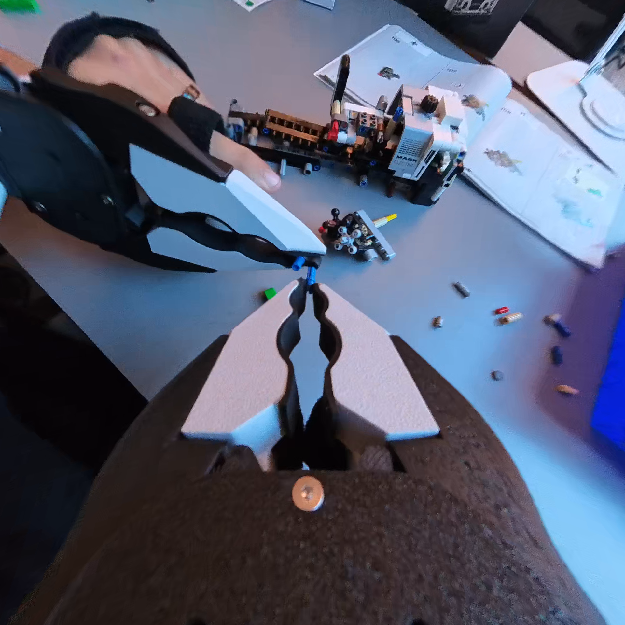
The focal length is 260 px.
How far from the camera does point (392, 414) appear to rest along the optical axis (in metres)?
0.068

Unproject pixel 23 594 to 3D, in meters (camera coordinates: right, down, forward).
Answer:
(-0.163, 0.160, 0.148)

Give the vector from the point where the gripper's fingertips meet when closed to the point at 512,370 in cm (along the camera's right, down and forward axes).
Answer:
(17.3, 6.5, 7.4)

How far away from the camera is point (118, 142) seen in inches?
4.37

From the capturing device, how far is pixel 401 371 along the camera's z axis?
8.1cm

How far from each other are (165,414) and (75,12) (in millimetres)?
438

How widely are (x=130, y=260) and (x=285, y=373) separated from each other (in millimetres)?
185

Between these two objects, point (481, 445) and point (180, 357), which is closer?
point (481, 445)

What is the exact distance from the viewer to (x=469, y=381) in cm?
21.6

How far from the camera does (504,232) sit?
0.278 meters

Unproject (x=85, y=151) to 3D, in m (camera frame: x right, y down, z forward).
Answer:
(-0.097, -0.069, 0.112)

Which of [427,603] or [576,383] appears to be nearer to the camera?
[427,603]

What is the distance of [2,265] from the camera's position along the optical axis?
0.306m

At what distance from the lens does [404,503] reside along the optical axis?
48 mm

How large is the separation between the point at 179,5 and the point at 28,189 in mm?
337

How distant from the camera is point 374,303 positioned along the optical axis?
22.4 cm

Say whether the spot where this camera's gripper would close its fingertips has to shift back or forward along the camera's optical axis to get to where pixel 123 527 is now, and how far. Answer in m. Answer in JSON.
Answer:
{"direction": "back", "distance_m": 0.107}

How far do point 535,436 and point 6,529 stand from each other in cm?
36.3

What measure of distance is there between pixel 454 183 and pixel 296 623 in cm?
35.1

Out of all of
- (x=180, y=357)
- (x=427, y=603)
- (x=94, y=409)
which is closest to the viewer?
(x=427, y=603)

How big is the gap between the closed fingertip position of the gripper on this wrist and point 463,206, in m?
0.228

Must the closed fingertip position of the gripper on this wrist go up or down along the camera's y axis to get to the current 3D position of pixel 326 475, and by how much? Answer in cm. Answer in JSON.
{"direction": "down", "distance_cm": 4.8}

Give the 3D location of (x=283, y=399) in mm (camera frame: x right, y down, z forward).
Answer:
(-8, 24, 72)

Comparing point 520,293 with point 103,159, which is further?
point 520,293

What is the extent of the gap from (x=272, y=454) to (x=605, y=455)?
27.1cm

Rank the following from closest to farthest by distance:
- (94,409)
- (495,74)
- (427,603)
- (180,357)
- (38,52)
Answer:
1. (427,603)
2. (180,357)
3. (94,409)
4. (38,52)
5. (495,74)

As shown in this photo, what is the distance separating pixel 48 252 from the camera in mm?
190
